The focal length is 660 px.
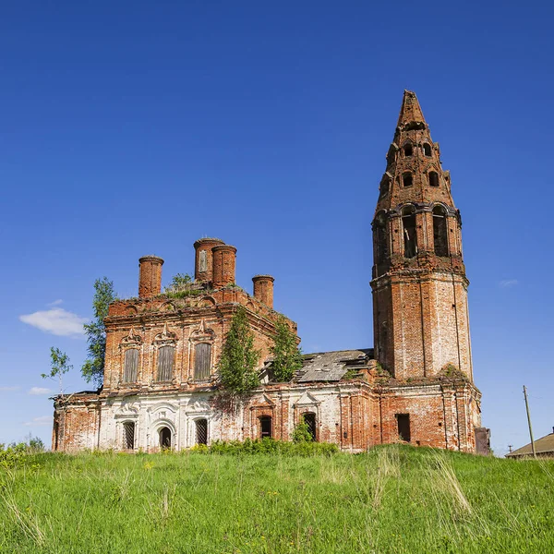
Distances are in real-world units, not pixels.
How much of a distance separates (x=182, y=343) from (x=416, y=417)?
11.6 meters

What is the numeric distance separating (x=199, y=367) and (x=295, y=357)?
4592mm

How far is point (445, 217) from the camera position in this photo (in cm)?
3119

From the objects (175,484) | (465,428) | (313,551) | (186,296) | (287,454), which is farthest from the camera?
(186,296)

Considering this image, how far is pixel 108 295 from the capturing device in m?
39.2

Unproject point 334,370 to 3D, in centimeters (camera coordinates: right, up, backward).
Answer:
(258, -418, -2942)

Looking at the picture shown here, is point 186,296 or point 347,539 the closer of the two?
point 347,539

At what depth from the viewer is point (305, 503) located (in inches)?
402

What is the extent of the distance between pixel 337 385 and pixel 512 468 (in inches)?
491

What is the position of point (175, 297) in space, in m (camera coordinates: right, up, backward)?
(-5.05, -1.04, -32.94)

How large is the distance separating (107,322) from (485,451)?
19.1m

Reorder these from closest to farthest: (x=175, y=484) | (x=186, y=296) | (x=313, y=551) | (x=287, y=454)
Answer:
1. (x=313, y=551)
2. (x=175, y=484)
3. (x=287, y=454)
4. (x=186, y=296)

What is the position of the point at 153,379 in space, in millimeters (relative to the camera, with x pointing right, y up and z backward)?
(-6010, -5019, -32125)

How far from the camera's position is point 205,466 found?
1558 cm

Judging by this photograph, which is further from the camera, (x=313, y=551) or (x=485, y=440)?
(x=485, y=440)

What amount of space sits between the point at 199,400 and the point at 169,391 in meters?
1.68

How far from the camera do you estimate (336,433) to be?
2764 cm

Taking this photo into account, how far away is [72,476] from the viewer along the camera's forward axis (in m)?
13.3

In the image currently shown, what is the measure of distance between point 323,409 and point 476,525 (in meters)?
20.1

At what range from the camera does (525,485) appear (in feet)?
39.7

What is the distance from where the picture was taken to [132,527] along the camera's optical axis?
9.18m

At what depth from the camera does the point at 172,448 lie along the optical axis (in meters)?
30.0

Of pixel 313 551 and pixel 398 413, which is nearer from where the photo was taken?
pixel 313 551
